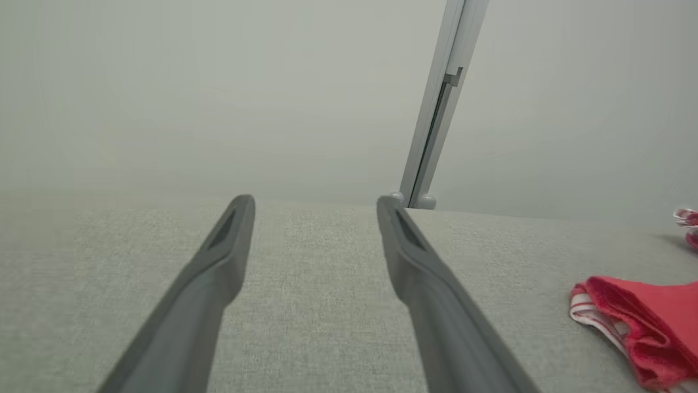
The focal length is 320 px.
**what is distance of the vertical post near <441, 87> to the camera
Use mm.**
627 millimeters

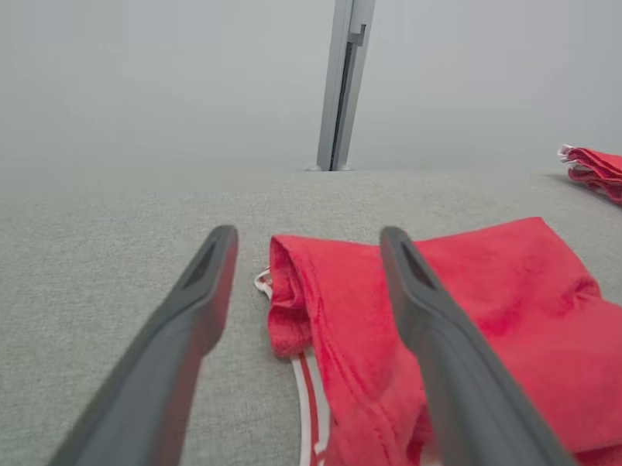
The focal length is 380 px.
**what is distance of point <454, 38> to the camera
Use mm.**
678 millimeters

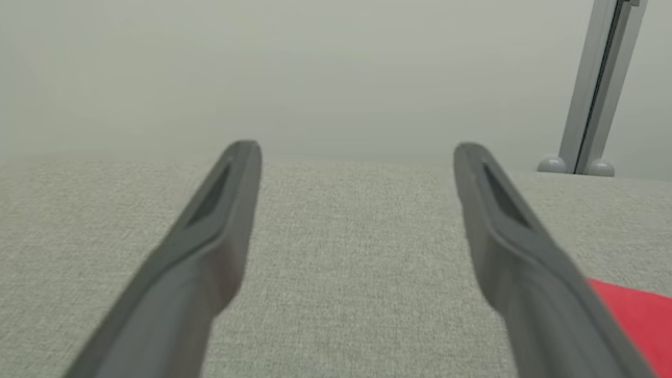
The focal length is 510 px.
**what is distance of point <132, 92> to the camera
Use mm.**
777 millimeters

